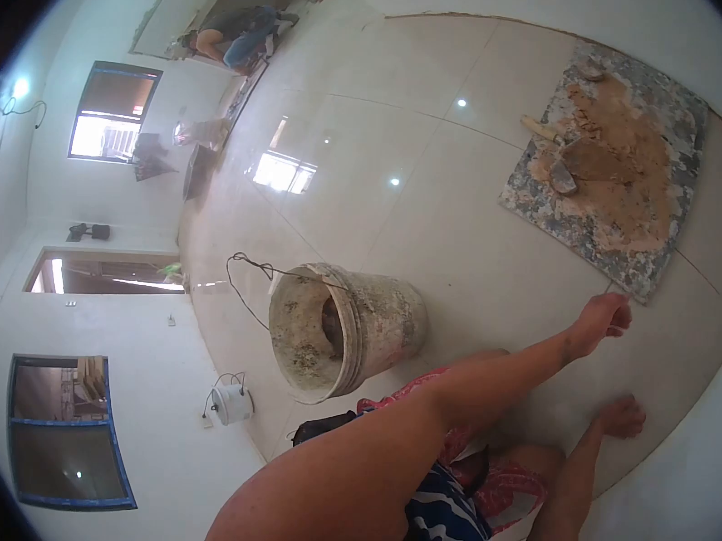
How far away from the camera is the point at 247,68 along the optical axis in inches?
76.49

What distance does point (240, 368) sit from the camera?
62.28 inches

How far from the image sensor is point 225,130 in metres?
2.07

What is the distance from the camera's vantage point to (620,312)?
30.5 centimetres

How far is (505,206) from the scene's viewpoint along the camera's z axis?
22.83 inches

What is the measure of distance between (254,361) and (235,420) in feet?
1.29

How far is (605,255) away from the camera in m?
0.41

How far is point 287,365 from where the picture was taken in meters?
0.65

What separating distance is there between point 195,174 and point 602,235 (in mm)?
2815

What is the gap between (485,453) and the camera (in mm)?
448

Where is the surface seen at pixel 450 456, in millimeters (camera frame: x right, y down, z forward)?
(159, 343, 411)

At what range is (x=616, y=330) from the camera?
1.052ft

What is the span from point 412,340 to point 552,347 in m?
0.38

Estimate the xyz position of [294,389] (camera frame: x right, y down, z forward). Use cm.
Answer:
(-15.4, 26.7, 58.0)

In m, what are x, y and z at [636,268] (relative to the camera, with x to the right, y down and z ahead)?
(0.554, -0.011, 0.359)
